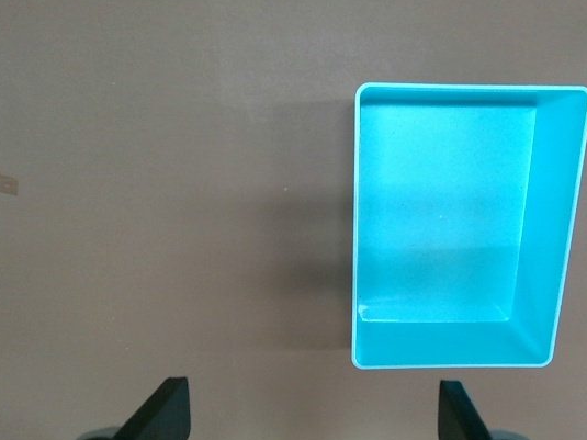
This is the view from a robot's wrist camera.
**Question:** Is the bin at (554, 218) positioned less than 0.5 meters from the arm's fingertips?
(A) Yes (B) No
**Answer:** (A)

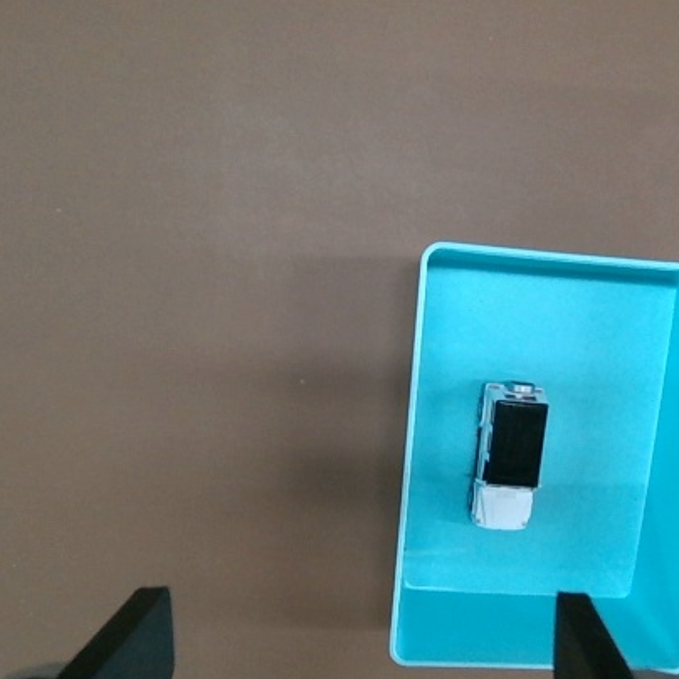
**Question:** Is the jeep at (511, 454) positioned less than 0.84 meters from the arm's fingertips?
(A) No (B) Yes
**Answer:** (B)

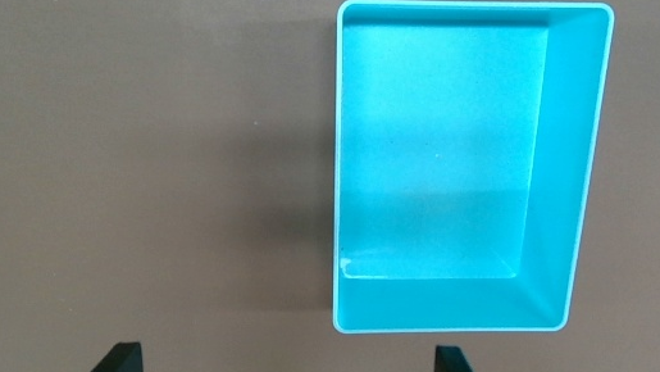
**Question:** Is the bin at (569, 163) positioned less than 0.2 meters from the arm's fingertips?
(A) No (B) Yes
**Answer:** (A)

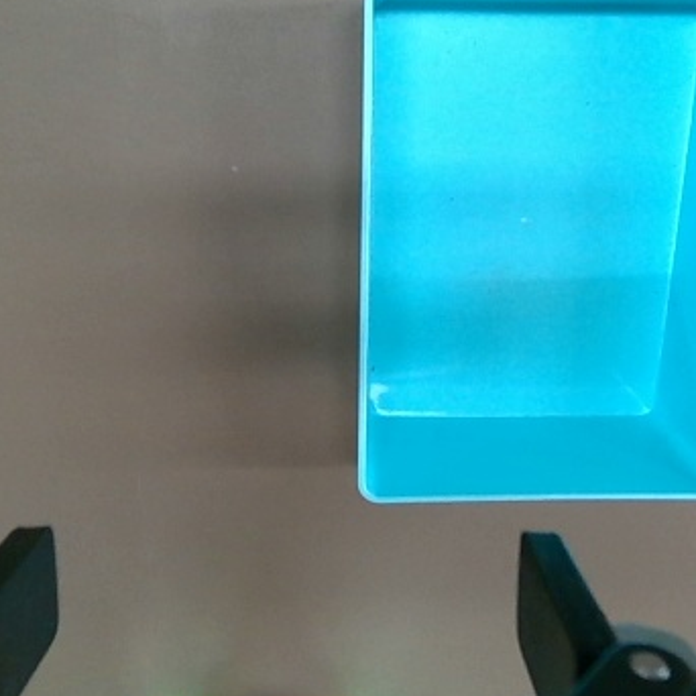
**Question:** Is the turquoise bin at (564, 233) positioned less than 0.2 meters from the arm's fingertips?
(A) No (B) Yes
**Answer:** (A)

